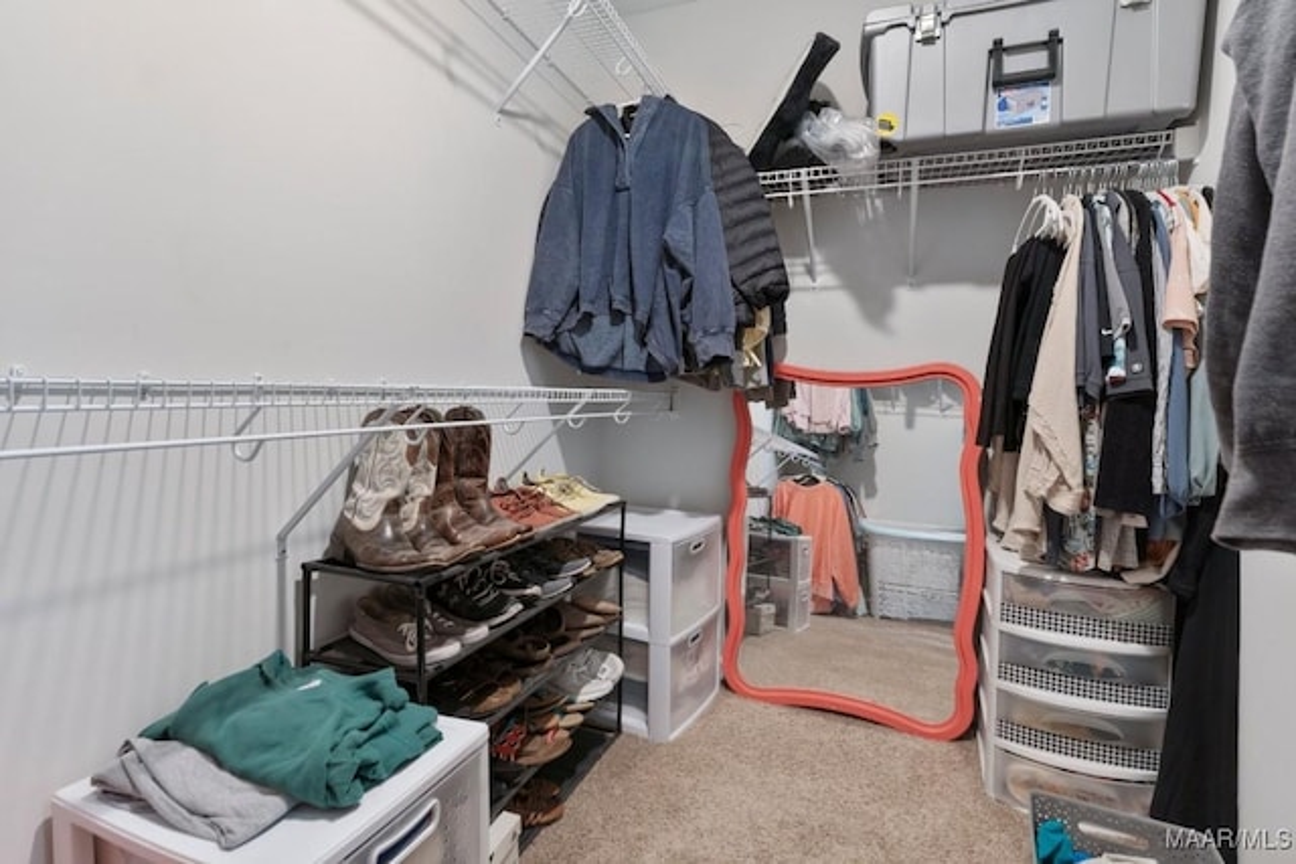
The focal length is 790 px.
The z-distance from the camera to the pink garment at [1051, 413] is 5.6 ft.
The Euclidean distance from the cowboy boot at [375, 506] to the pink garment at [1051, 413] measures 4.6 ft.
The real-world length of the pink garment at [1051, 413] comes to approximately 2.6 ft.
